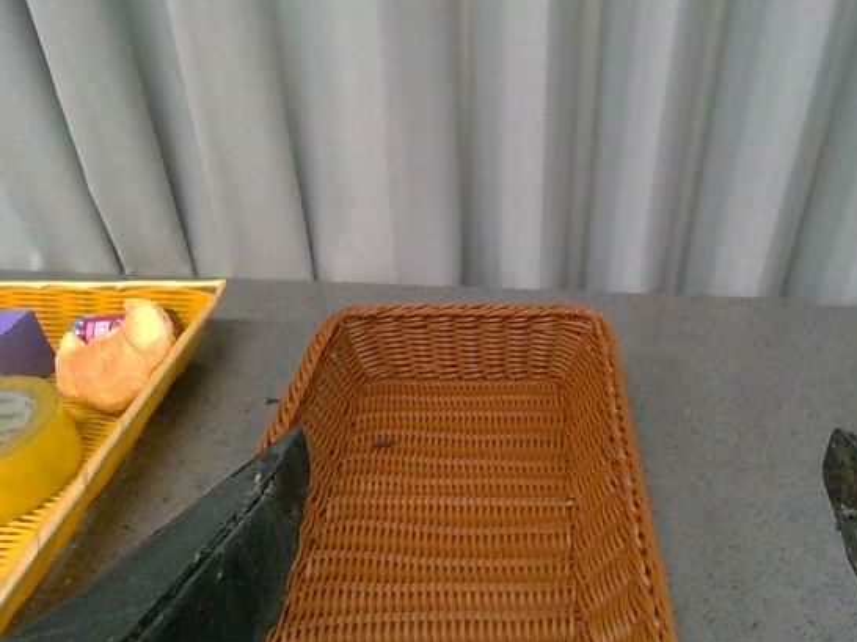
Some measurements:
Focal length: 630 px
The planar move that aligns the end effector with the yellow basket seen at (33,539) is 26.6 cm to the left and 21.2 cm down.
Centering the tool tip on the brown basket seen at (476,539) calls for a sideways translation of 2.6 cm to the left.
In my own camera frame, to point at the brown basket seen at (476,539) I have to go down.
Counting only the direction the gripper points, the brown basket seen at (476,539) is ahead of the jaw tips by 19.9 cm.
